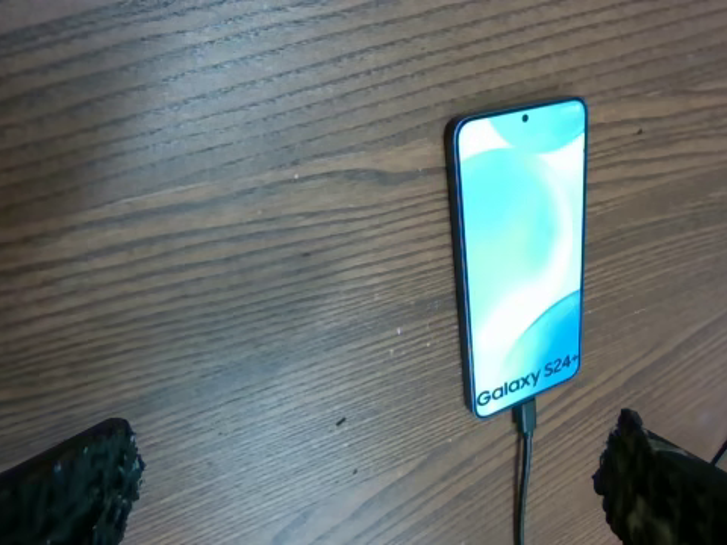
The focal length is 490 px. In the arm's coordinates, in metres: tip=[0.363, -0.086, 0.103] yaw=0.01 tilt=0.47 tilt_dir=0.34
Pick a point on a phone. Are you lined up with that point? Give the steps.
Phone: at (515, 146)
Where the gripper would land: (251, 280)
Gap right in the picture ≈ 0.118 m
Gap up in the picture ≈ 0.050 m
Picture right, in the arm's axes = (cos(yaw), sin(yaw)) = (cos(0.01), sin(0.01)) = (1.000, 0.010)
Picture up, in the arm's axes = (-sin(yaw), cos(yaw)) = (-0.010, 1.000)
Move = gap right × picture right + gap up × picture up = 0.118 × (1.000, 0.010) + 0.050 × (-0.010, 1.000) = (0.117, 0.051) m
Target = tip + move = (0.363, -0.086) + (0.117, 0.051) = (0.480, -0.035) m
Length of the move = √(0.117² + 0.051²) = 0.128 m
Lined up (within 0.02 m)? 0.128 ≥ 0.02, so no
